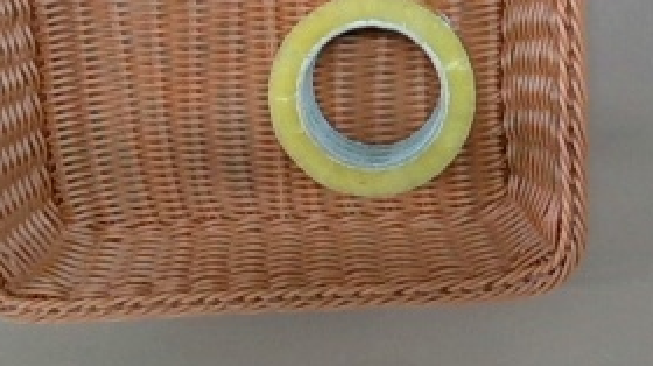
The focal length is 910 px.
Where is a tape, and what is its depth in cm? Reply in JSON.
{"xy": [353, 166], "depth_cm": 49.4}
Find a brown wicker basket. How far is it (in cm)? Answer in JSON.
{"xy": [110, 3], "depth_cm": 51.8}
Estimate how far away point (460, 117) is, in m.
0.487
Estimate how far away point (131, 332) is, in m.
0.550
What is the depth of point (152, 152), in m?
0.534
